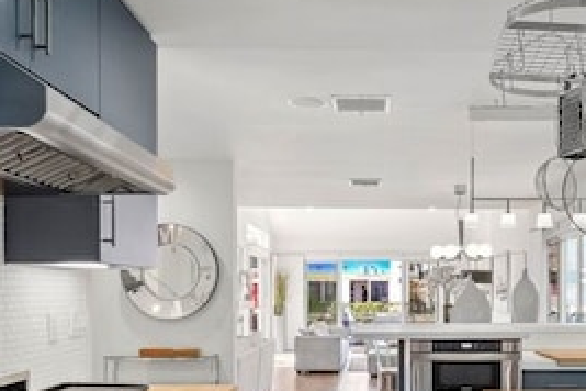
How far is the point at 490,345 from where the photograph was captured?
4.13 m

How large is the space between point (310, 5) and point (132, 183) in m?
0.99

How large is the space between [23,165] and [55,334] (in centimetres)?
121

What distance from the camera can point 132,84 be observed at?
316cm

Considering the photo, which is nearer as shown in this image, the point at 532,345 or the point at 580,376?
the point at 580,376

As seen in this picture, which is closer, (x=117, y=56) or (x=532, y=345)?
(x=117, y=56)

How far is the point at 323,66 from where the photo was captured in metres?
4.05

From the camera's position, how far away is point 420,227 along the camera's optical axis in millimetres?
14952

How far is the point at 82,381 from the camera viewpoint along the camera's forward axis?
3.71 metres

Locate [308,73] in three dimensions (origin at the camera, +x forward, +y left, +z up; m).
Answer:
(4.18, -0.09, 0.61)

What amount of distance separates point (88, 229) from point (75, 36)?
70 centimetres

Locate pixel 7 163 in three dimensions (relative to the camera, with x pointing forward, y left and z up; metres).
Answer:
(2.33, 0.79, 0.08)

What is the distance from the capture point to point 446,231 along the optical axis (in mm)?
14874

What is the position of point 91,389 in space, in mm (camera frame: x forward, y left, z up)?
(2834, 712, -698)

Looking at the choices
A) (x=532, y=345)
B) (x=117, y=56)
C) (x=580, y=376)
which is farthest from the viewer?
(x=532, y=345)

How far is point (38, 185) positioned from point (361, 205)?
7549mm

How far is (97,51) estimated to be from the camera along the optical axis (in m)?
2.78

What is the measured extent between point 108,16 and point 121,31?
0.15 metres

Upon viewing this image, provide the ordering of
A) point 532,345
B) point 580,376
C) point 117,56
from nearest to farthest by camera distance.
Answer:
point 117,56
point 580,376
point 532,345

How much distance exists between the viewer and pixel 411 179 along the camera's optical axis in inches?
309

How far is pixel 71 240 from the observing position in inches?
115

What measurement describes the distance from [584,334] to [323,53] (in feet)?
7.88
